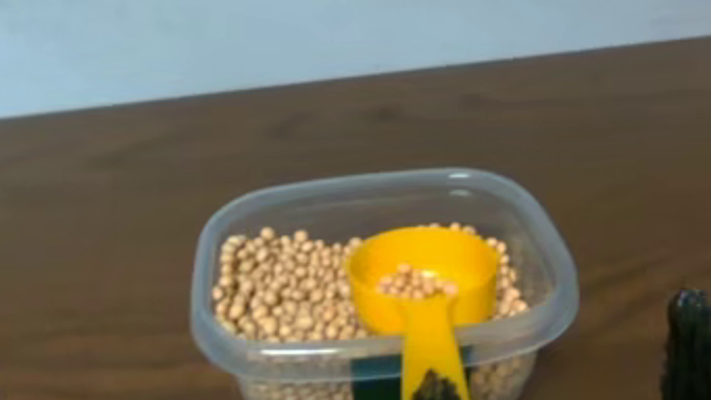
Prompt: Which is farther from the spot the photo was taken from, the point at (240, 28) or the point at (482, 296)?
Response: the point at (240, 28)

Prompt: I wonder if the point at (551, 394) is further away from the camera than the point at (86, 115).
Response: no

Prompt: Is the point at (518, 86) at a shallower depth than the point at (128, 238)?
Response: no

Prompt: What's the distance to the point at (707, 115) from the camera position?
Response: 54.2 cm

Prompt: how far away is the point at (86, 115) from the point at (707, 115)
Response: 52.1 cm

